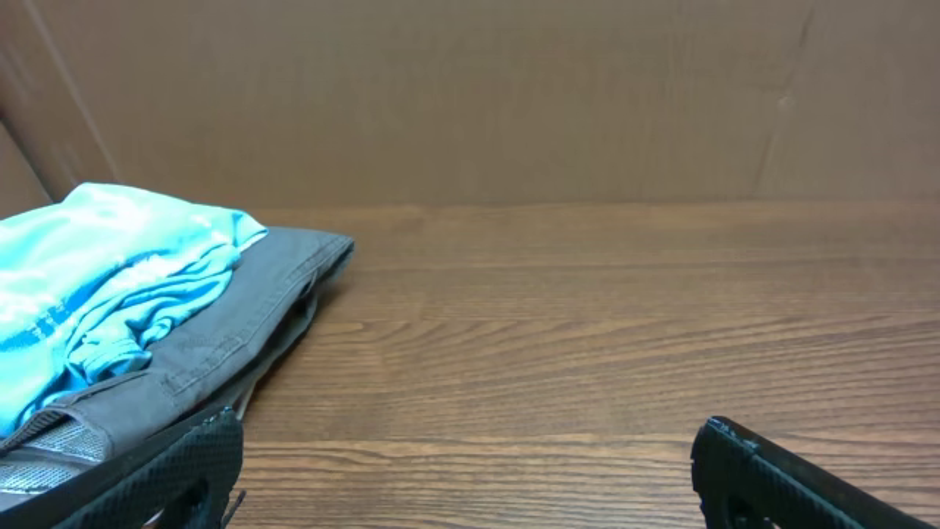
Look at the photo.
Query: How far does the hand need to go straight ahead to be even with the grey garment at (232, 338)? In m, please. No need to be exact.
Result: 0.17 metres
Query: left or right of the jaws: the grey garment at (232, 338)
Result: left
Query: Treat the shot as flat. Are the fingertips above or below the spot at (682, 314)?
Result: below
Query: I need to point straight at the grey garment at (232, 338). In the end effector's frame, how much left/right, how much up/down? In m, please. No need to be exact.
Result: 0.15 metres left, 0.10 metres down
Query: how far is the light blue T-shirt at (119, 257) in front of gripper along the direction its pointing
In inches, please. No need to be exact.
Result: 8 inches
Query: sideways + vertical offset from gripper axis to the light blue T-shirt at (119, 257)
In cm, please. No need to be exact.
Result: 23 centimetres left, 6 centimetres down
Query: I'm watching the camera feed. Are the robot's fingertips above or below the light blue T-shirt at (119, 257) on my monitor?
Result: below
